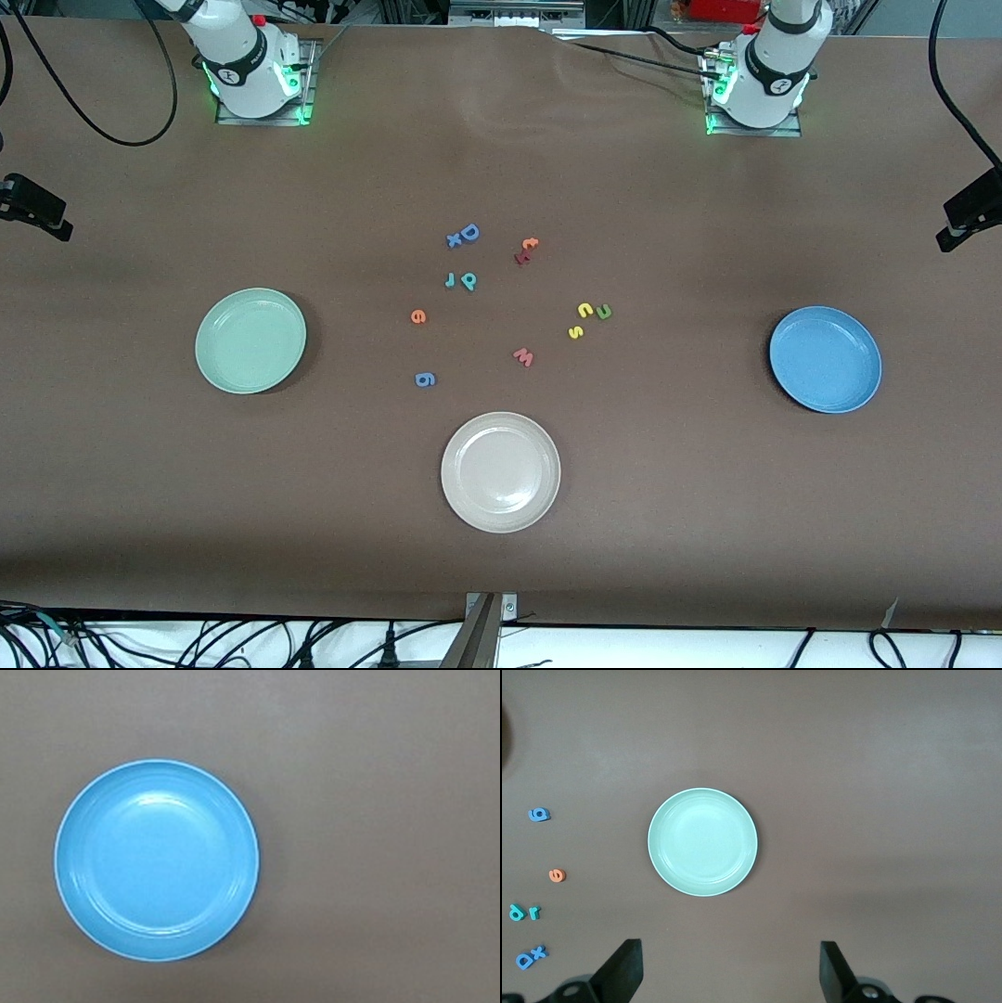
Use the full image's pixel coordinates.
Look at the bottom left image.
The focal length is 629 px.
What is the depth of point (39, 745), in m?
0.63
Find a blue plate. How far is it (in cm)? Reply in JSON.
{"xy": [156, 861], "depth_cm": 62.8}
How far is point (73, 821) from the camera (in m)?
0.61
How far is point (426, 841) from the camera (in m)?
0.65
